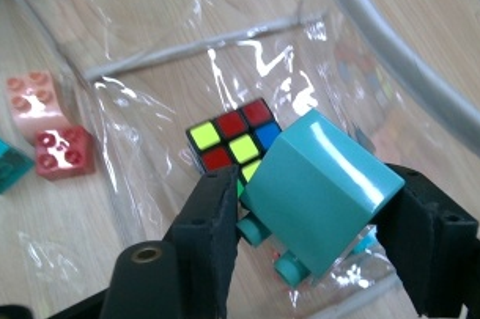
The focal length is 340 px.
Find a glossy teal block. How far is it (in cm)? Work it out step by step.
Location: (320, 187)
Opposite edges: (276, 236), (355, 143)
Span in the image = sqrt((355 - 276)**2 + (236 - 143)**2) = 122 px
True span ~ 3.2 cm
Depth = focal length * true span / span in the image = 340 * 3.2 / 122 = 8.9 cm
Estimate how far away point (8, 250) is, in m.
0.231
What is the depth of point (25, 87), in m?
0.246
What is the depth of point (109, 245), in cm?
24.1
